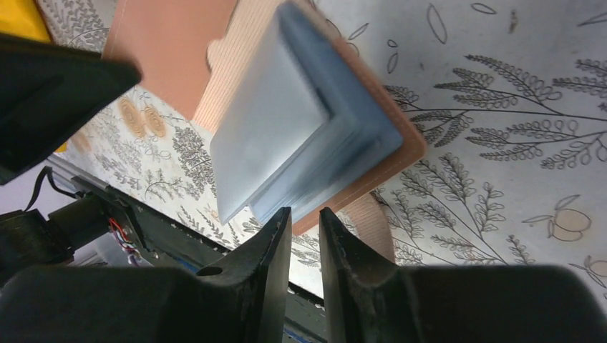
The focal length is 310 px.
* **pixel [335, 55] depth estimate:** 0.121m
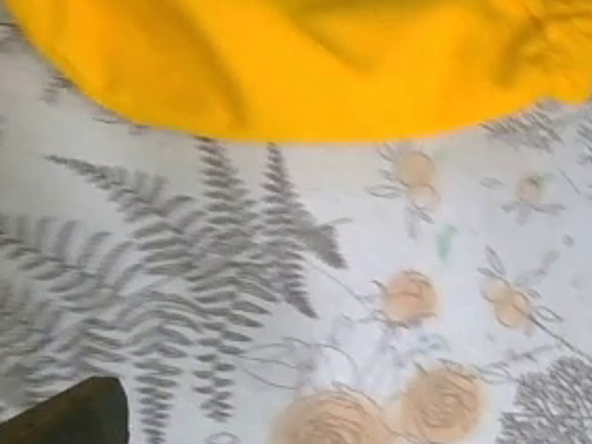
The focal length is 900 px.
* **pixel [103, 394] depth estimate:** 0.140m
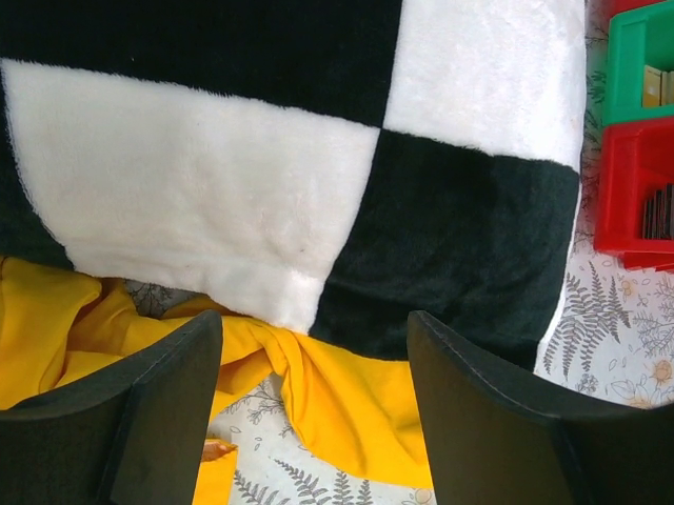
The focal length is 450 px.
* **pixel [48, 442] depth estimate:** 0.053m
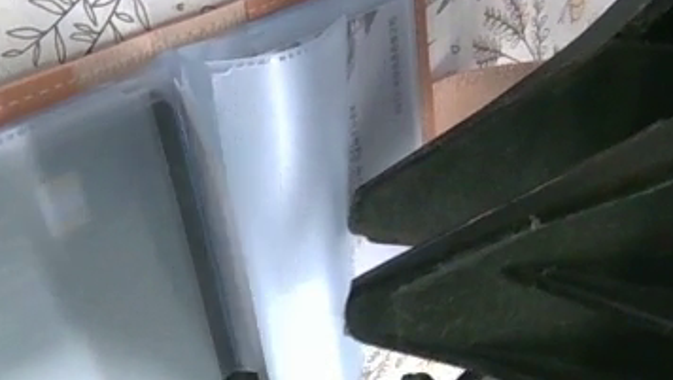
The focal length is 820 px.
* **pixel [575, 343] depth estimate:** 0.159m
